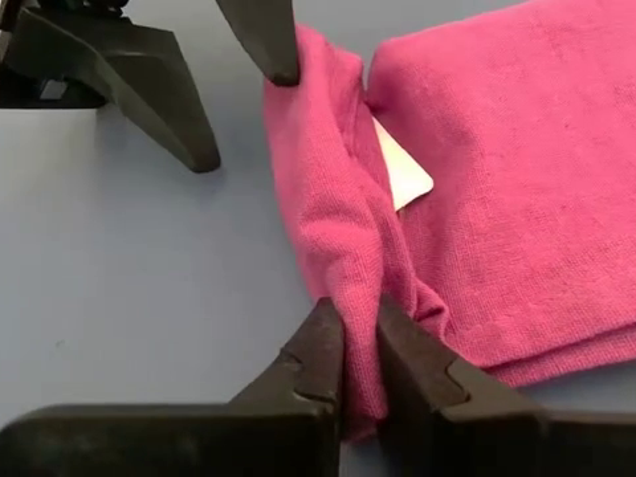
Query: Compare the depth of the surface at [570, 133] and the surface at [104, 127]; which is closer to the camera?
Result: the surface at [570, 133]
Query: Tell me the distance from the camera to the surface at [630, 296]. A rough figure will do.
Result: 11 centimetres
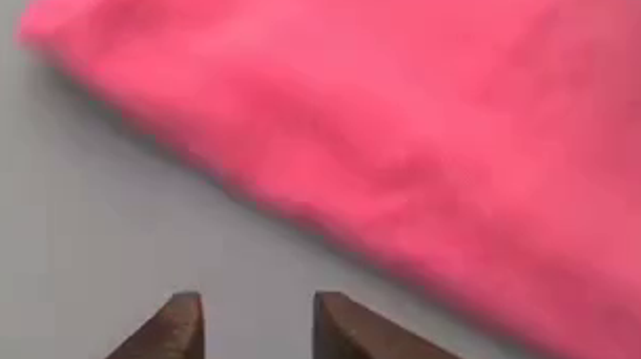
Query: Compare the depth of the surface at [364, 208] and the surface at [19, 282]; which is closer to the camera?
Result: the surface at [19, 282]
Query: Tell me the distance from the camera to the surface at [125, 225]. A rough figure will do.
Result: 16 centimetres
